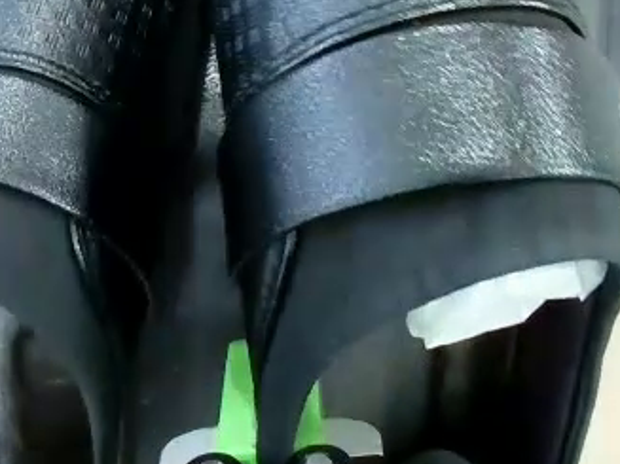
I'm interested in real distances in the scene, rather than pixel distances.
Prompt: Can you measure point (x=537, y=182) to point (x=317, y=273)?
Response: 3.4 centimetres

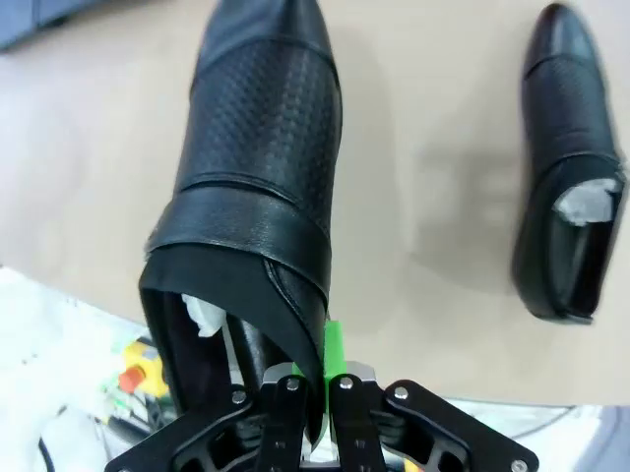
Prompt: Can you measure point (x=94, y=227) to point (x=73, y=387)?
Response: 33.3 centimetres

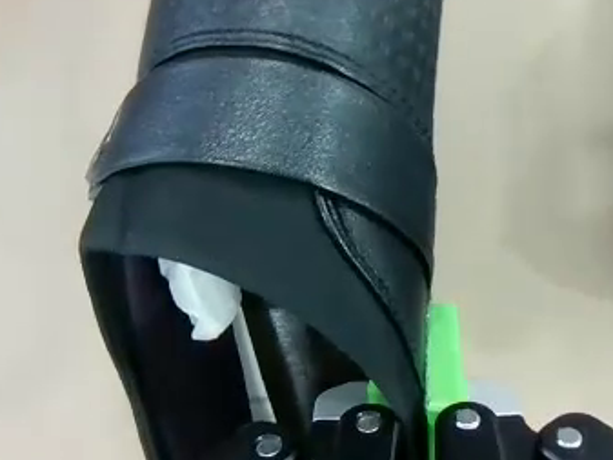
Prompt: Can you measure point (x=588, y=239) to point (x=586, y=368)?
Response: 8.6 centimetres

